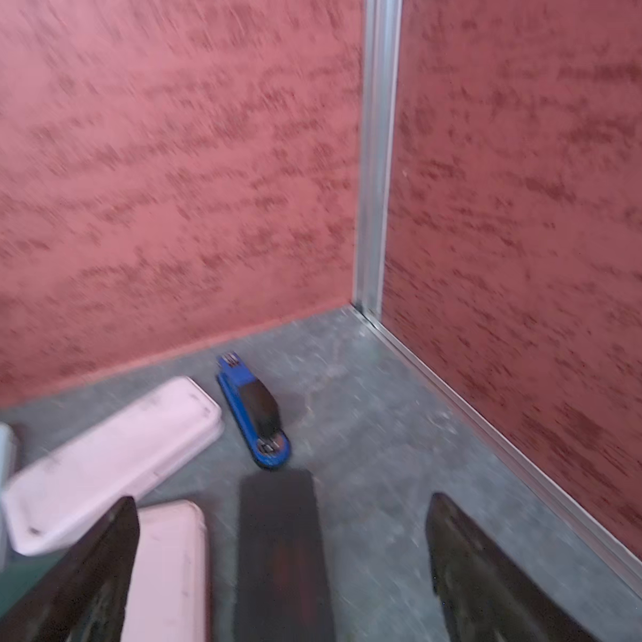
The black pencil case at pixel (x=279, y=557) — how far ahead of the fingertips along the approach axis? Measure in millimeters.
Moving straight along its axis, the tool tip reaches the level of the black pencil case at pixel (x=279, y=557) after 106 mm.

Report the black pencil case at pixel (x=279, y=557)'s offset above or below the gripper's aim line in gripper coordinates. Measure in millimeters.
The up/down move of the end effector in its own frame that lines it up with the black pencil case at pixel (x=279, y=557) is 189 mm down.

